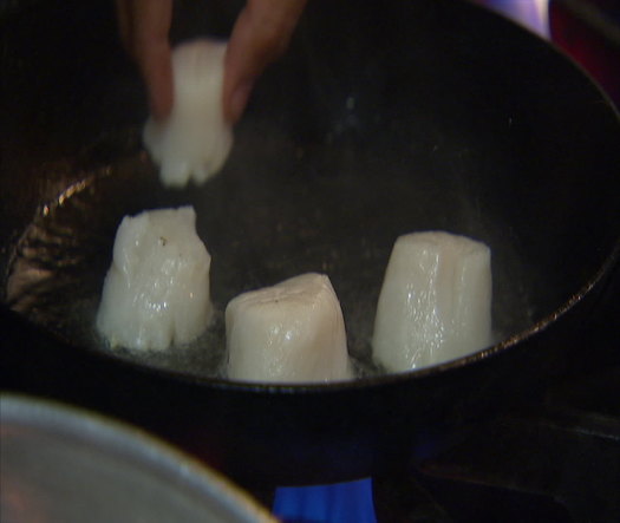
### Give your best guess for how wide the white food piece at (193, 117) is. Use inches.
approx. 1.0 in

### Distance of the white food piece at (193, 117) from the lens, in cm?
approx. 39.1 cm

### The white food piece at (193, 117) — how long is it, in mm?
approx. 48 mm

